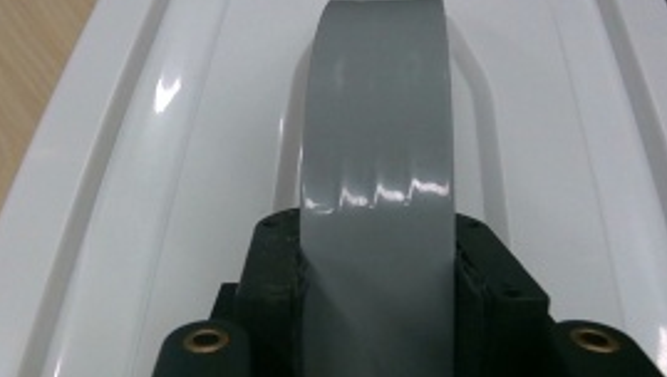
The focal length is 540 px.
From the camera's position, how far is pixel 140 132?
197 mm

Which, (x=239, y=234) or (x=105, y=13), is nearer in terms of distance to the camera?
(x=239, y=234)

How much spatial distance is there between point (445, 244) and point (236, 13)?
171mm

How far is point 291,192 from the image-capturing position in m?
0.185

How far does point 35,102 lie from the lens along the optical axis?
301 millimetres

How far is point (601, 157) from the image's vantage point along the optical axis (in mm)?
197

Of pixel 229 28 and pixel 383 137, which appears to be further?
pixel 229 28

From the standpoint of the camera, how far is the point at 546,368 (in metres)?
0.072

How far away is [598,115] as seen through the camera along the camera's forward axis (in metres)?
0.206

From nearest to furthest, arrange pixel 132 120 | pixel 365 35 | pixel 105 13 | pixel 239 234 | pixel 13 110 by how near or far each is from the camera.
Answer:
1. pixel 365 35
2. pixel 239 234
3. pixel 132 120
4. pixel 105 13
5. pixel 13 110

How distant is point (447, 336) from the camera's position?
3.45 inches

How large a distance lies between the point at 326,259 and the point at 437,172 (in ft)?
0.081

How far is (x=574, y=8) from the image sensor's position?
23.4cm

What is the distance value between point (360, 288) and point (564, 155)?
0.446ft

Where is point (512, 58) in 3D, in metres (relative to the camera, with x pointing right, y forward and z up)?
(0.071, 0.219, 0.051)

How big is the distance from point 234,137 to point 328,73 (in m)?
0.083

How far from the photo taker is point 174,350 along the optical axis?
68 millimetres

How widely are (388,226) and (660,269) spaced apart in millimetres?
129

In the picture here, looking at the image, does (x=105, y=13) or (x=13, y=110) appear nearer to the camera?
(x=105, y=13)

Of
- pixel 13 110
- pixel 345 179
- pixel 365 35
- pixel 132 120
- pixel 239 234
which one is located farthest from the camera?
pixel 13 110

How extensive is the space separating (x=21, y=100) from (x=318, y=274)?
0.280 meters

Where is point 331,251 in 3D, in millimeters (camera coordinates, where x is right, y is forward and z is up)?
(0, 91, -11)

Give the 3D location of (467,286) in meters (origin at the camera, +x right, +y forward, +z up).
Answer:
(0.021, 0.083, -0.015)
